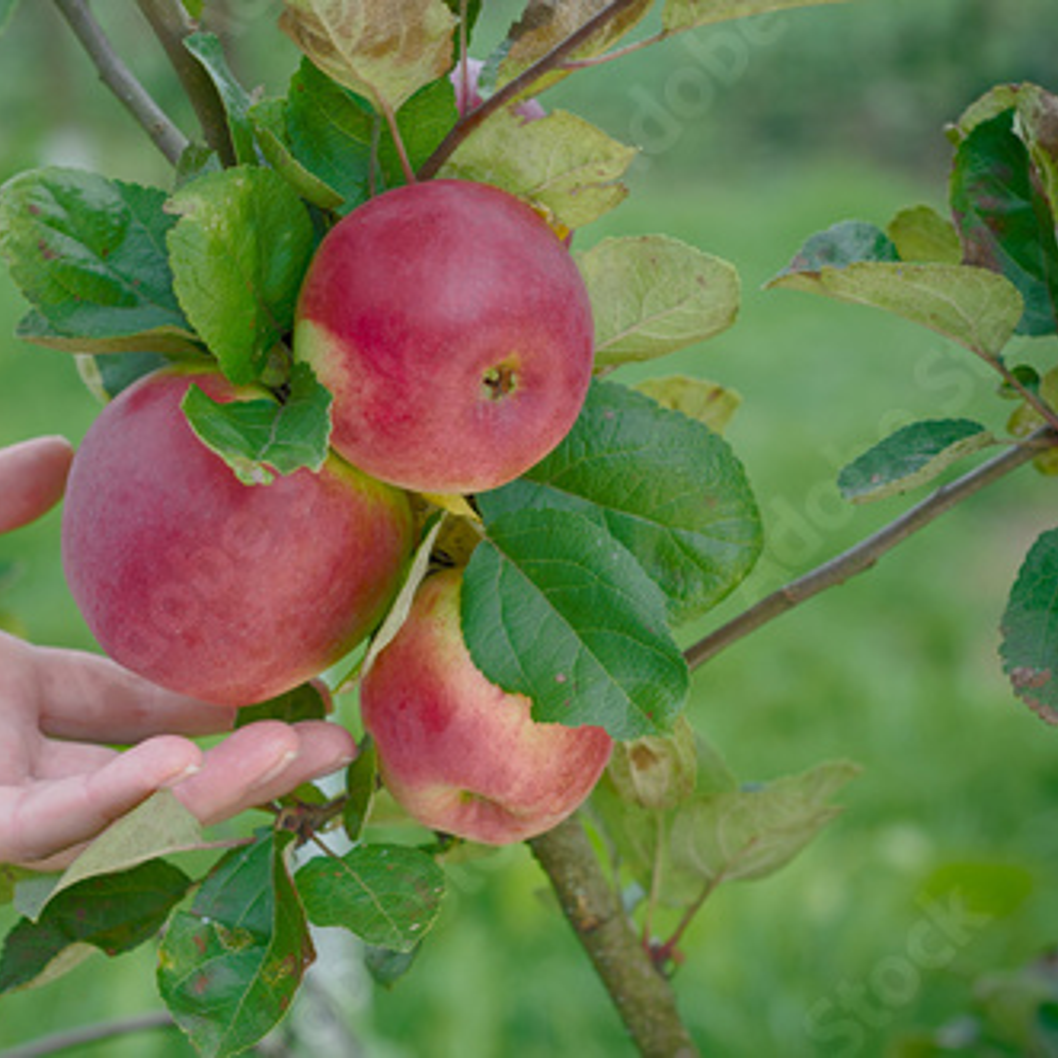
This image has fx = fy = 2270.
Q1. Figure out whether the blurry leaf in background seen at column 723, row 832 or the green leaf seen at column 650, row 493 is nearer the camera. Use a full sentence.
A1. From the camera's viewpoint, the closer of the green leaf seen at column 650, row 493 and the blurry leaf in background seen at column 723, row 832 is the green leaf.

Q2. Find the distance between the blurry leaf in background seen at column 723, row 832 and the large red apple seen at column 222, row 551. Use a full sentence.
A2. distance from the blurry leaf in background seen at column 723, row 832 to the large red apple seen at column 222, row 551 is roughly 19.0 cm

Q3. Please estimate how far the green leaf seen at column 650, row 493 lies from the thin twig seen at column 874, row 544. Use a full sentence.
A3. The thin twig seen at column 874, row 544 lies at a distance from the green leaf seen at column 650, row 493 of about 6.1 cm.

